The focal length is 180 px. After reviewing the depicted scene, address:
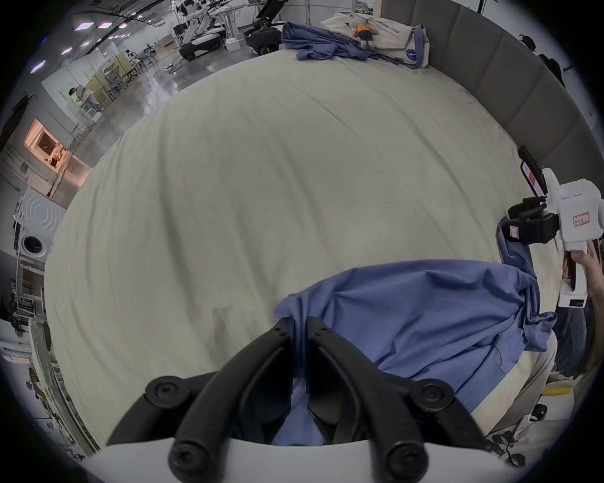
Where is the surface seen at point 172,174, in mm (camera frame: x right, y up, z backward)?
(-209, 109, -235)

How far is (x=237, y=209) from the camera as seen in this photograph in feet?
0.68

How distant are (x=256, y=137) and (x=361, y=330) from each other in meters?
0.28

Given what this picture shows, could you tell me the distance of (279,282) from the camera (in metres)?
0.18

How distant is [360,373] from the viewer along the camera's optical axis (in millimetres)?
56

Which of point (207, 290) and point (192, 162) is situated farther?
point (192, 162)

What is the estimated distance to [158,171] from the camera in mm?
241

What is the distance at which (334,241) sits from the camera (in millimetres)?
191

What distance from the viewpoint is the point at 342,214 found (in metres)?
0.20

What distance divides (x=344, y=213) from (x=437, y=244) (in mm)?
123

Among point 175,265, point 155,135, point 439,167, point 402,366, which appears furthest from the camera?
point 155,135

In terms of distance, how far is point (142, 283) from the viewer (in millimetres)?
186

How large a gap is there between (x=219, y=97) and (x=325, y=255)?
0.41 meters

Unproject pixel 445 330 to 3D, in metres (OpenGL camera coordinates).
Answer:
(0.164, -0.102, -0.151)

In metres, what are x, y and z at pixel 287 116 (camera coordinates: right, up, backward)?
(-0.024, 0.204, -0.253)

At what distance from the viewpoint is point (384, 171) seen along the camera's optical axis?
214 mm

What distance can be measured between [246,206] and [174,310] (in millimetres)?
157

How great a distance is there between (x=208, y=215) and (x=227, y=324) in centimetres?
13.2

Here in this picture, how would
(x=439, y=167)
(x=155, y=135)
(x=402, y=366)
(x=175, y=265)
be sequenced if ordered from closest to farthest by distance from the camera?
(x=402, y=366) → (x=175, y=265) → (x=439, y=167) → (x=155, y=135)

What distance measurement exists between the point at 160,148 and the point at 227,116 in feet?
0.49

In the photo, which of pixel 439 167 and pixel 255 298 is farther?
pixel 439 167

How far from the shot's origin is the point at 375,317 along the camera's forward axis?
0.16 m

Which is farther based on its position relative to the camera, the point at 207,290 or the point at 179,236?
the point at 179,236
